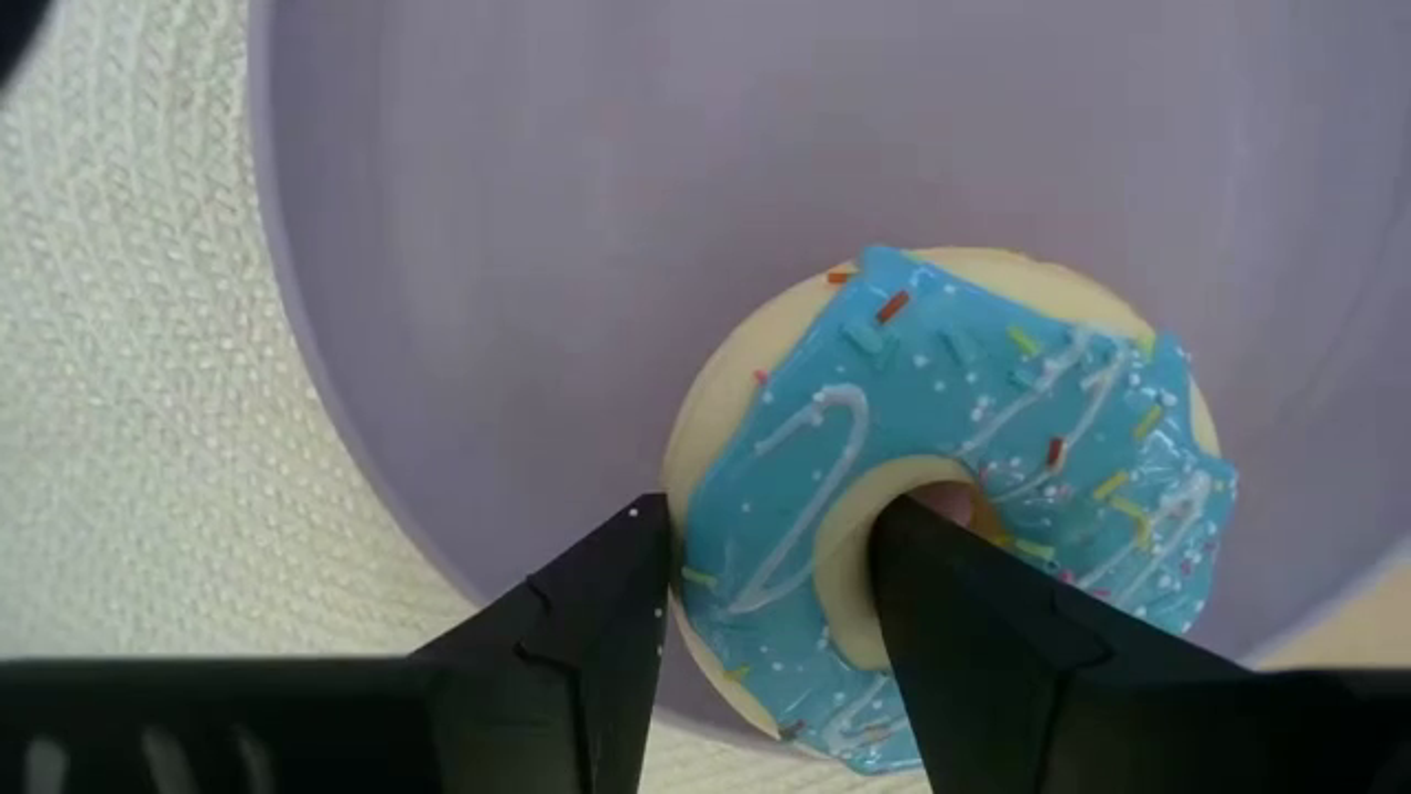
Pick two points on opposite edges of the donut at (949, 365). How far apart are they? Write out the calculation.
Physical size ≈ 7.5 cm
Edge pixels: (677, 615), (1189, 357)
Size in the image = √((1189 − 677)² + (615 − 357)²) = 573 px
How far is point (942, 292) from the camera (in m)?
0.086
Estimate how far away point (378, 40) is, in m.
0.099
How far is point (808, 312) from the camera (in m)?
0.092
